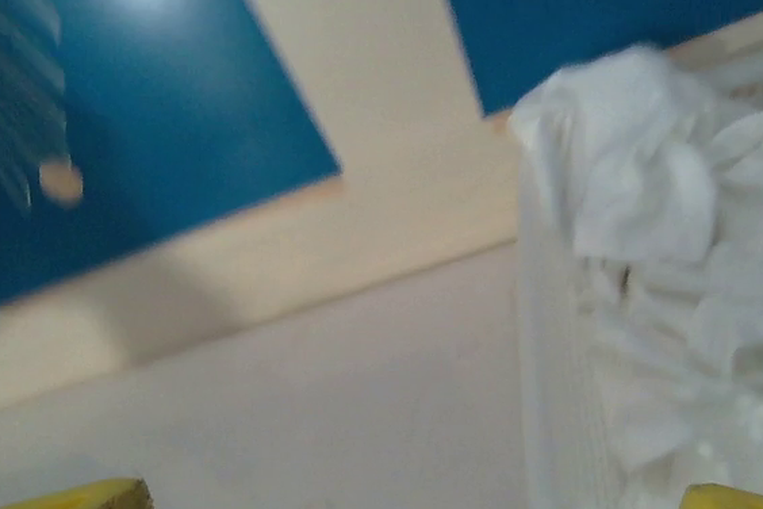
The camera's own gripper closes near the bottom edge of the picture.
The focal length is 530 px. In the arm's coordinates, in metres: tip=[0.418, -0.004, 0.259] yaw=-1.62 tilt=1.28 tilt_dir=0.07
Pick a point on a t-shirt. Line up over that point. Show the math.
T-shirt: pixel (668, 196)
Where the gripper would land: below the image
Error right in the image ≈ 0.112 m
Error up in the image ≈ 0.239 m
Image right, in the arm's axes = (cos(yaw), sin(yaw)) = (cos(-1.62), sin(-1.62)) = (-0.049, -0.999)
Image up, in the arm's axes = (-sin(yaw), cos(yaw)) = (0.999, -0.049)
Move = error right · image right + error up · image up = 0.112 · (-0.049, -0.999) + 0.239 · (0.999, -0.049) = (0.233, -0.124) m
New position = tip + move = (0.418, -0.004) + (0.233, -0.124) = (0.651, -0.128) m
Distance to move = √(0.233² + (-0.124)²) = 0.264 m
Lined up to begin with (within 0.02 m)? 0.264 ≥ 0.02, so no
